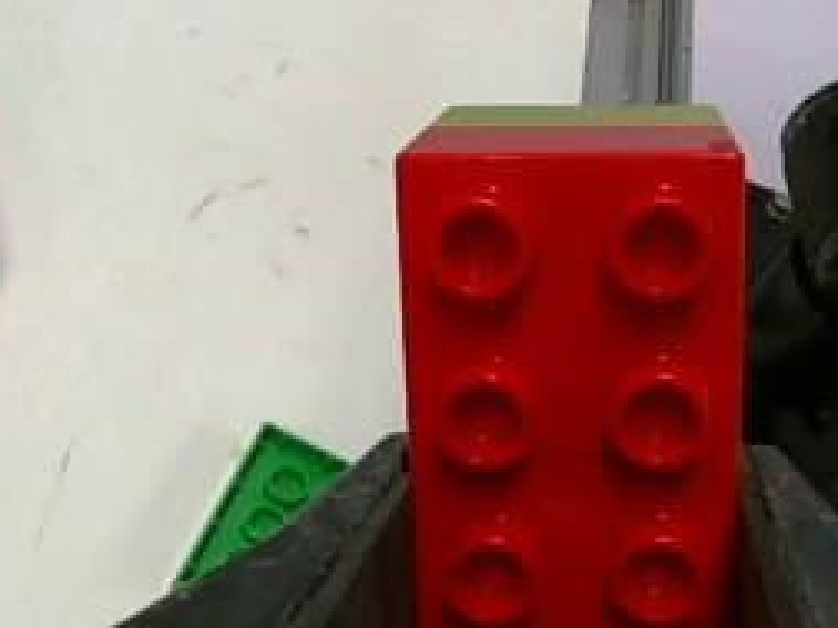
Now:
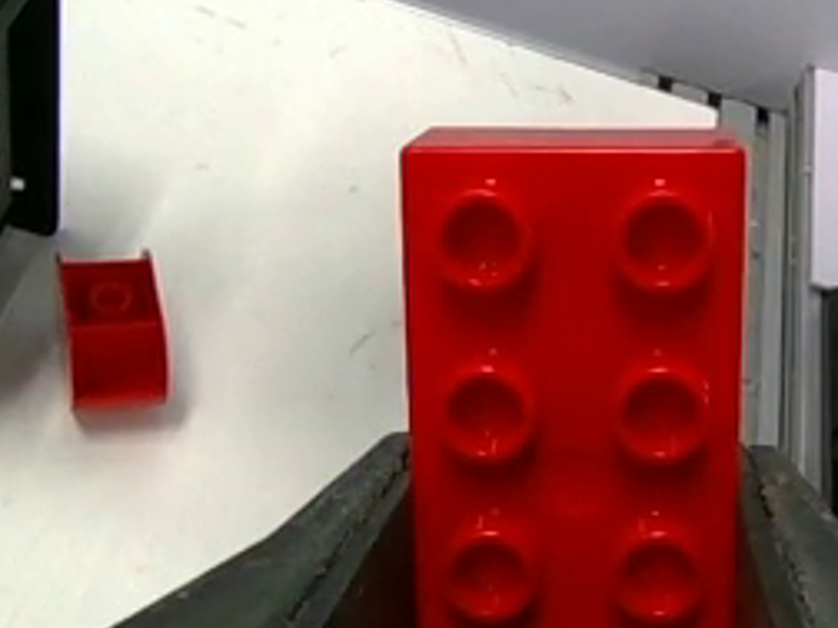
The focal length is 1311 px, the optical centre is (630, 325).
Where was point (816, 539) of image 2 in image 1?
on the gripper
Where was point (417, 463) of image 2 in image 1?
on the gripper
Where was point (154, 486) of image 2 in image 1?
out of view
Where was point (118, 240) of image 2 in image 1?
out of view
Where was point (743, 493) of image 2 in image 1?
on the gripper
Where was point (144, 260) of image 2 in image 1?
out of view
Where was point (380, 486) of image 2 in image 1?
on the gripper
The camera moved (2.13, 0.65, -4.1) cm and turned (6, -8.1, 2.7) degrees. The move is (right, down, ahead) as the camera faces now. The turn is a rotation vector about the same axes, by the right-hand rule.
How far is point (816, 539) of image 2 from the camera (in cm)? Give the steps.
In image 1: it moves with the camera, so can't triangulate
Depth by eye ≈ 11.0 cm
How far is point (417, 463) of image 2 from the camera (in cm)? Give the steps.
In image 1: it moves with the camera, so can't triangulate
Depth by eye ≈ 12.5 cm
